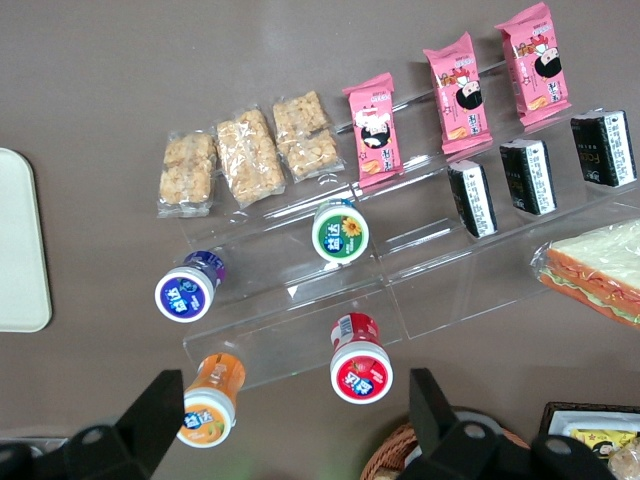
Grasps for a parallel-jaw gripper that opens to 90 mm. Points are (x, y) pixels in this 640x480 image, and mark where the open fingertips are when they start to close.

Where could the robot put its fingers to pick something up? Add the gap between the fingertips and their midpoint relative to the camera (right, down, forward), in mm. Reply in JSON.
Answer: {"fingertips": [[303, 235], [374, 220]], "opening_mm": 75, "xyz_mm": [15, -13, 398]}

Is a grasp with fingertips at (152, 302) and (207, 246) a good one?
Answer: Yes

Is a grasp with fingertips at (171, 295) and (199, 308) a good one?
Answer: No

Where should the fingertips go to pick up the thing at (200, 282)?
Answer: [[164, 263], [219, 309]]

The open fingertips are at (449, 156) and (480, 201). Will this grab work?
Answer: No

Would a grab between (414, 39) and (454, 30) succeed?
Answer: No

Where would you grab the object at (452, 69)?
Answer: [[431, 173], [492, 159]]

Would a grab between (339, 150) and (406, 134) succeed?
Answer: Yes

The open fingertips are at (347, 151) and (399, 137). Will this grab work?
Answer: Yes

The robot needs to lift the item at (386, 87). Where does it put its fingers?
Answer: [[345, 140], [398, 129]]

